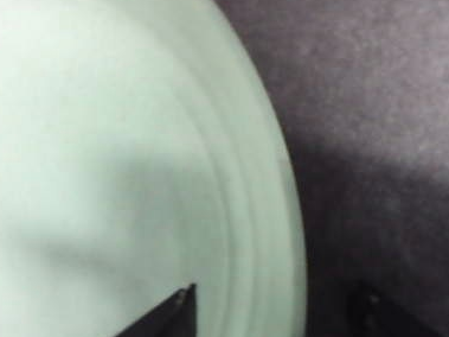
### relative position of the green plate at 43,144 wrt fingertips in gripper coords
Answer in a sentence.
The move is 6.6 centimetres left, 3.1 centimetres up and 3.3 centimetres forward.

